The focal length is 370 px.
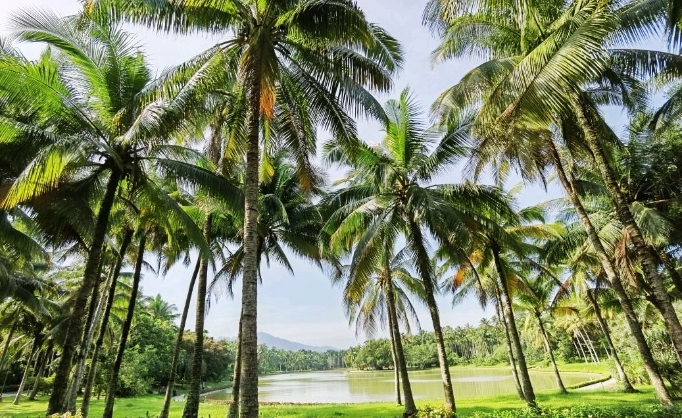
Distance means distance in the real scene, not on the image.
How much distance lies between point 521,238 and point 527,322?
2647 centimetres

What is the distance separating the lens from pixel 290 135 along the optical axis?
932 centimetres

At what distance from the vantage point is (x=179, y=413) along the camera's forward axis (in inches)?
672

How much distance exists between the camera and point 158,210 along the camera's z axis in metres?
9.30

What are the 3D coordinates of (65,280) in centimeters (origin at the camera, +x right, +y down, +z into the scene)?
(-2082, 537, 2769)

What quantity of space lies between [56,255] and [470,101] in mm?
17716

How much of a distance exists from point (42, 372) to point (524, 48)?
4154 centimetres

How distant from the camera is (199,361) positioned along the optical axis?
11172mm

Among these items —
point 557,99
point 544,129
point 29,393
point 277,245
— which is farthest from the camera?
point 29,393

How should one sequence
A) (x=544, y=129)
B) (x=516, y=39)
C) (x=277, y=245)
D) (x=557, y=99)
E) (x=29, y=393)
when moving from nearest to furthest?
(x=557, y=99) → (x=544, y=129) → (x=516, y=39) → (x=277, y=245) → (x=29, y=393)

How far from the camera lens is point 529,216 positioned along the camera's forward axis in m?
14.7

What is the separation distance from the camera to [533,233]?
1390cm

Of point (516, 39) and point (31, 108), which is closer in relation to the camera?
point (31, 108)

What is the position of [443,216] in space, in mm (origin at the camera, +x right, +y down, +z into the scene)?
(2765, 213, 9875)

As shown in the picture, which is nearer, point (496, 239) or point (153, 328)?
point (496, 239)

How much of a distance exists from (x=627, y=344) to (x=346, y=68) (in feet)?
74.2

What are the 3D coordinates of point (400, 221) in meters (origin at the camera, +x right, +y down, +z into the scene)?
(1.90, 0.40, 11.74)

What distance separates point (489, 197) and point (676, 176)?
5.96 metres

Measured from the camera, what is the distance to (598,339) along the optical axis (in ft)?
148

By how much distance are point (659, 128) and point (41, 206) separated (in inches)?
632

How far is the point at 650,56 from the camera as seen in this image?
821cm

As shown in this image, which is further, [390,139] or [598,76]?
[390,139]

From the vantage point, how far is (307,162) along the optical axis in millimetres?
9234
